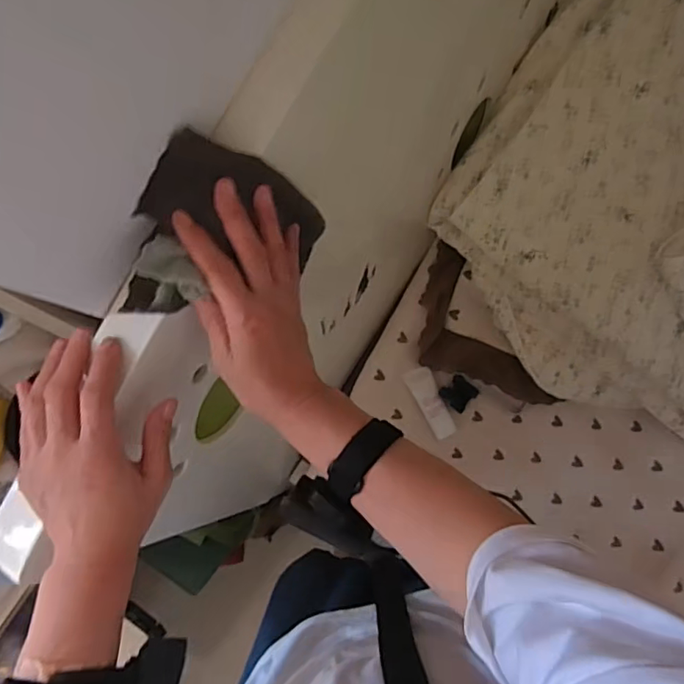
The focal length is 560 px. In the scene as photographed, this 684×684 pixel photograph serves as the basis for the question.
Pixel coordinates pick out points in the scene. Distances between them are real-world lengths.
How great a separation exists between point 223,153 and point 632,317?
525mm

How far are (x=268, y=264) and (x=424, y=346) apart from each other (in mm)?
428

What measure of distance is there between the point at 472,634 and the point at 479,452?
48.0 centimetres

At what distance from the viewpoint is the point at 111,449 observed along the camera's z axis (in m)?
0.385

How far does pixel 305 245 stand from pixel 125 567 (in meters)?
0.273

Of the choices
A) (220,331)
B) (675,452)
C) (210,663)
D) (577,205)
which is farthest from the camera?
(210,663)

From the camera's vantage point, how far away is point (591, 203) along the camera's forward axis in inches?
26.04

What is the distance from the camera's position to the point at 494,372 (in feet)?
2.592

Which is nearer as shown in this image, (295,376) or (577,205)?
(295,376)

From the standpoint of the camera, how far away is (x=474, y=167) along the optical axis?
2.367 ft

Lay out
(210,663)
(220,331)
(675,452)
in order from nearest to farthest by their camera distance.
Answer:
(220,331) < (675,452) < (210,663)

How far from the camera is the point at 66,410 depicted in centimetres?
38.5

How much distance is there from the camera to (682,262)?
626 mm

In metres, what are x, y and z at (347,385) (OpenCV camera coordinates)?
(0.011, 0.064, 0.822)

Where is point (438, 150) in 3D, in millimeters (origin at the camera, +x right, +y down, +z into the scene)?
(121, -236, 690)

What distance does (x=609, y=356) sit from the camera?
694mm

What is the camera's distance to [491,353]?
0.787 metres

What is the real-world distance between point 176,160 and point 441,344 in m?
0.502

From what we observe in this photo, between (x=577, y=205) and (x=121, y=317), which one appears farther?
(x=577, y=205)

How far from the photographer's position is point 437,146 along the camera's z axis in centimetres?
68.7

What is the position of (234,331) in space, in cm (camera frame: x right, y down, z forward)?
(-7.2, -0.7, 39.4)

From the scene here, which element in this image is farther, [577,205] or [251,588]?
[251,588]
